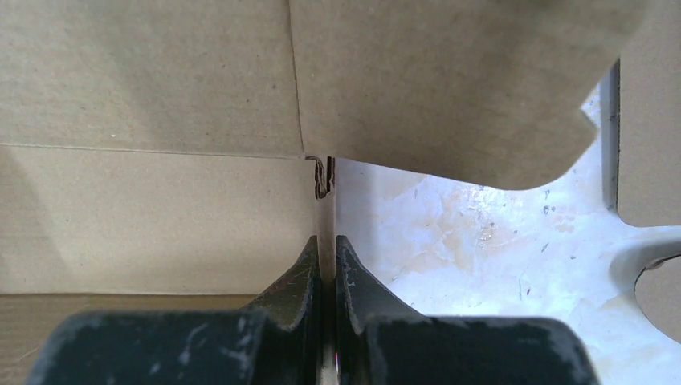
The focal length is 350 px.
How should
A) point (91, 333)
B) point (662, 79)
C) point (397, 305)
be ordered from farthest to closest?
point (662, 79) → point (397, 305) → point (91, 333)

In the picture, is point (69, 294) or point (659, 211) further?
point (69, 294)

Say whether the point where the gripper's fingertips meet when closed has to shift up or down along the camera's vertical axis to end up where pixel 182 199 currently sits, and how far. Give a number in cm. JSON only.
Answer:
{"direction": "up", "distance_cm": 1.9}

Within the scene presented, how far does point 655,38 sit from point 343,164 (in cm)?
11.7

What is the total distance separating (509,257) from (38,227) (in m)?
0.211

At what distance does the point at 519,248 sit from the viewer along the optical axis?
6.02 inches

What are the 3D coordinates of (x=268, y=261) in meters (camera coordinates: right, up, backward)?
(-0.033, -0.031, -0.160)

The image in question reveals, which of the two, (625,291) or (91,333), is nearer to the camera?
(91,333)

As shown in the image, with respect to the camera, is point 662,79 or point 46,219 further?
point 46,219

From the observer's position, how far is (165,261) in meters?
0.160

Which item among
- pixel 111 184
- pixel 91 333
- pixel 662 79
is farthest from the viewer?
pixel 111 184

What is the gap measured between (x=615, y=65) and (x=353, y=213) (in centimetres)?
11.3

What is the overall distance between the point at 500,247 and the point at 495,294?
25 millimetres

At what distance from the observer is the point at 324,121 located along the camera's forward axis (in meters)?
0.114

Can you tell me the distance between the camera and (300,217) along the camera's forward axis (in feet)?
0.502

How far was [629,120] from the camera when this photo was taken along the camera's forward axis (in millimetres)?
126

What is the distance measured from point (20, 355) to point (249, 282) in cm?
9.9

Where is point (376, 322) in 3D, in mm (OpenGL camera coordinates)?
(4, -13, -35)

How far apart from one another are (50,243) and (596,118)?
237 millimetres

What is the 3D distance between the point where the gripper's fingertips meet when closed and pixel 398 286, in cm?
4.3

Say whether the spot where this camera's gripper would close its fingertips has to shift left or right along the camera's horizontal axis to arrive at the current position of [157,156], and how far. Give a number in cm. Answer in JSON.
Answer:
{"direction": "left", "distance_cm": 7.2}

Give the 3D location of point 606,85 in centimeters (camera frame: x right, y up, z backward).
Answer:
(9.8, 4.0, -12.7)

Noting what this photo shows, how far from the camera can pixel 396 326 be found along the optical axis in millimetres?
33

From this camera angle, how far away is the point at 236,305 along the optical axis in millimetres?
164

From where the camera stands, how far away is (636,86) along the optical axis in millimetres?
122

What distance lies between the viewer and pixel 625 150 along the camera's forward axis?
0.130 meters

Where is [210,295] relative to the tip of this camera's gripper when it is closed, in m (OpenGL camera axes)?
(-0.059, -0.028, -0.017)
